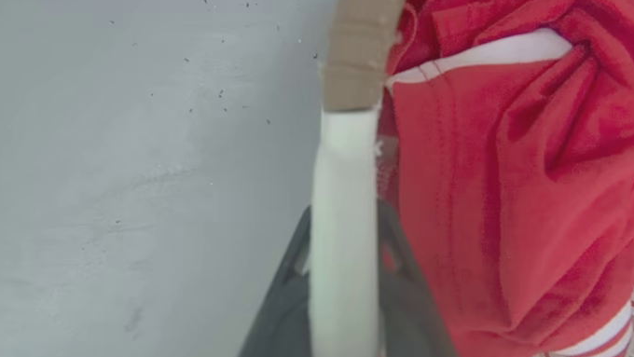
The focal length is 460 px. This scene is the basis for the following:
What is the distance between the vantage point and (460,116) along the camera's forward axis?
13.5cm

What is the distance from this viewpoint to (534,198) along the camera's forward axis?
0.126 meters

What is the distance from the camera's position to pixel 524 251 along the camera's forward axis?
0.127 m

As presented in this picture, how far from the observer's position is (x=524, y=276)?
0.128 meters

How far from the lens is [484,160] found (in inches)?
5.31

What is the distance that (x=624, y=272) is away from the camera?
6.07 inches
